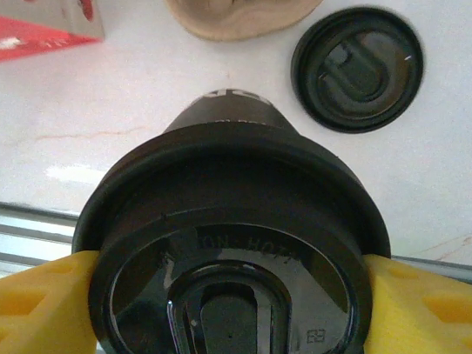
What does the separate flat black lid measure across? Report lengths in centimetres. Format: JSON
Answer: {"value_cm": 8.7}
For my depth test, please say which of the takeout coffee and the separate flat black lid is the farther object. Format: JSON
Answer: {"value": "separate flat black lid"}
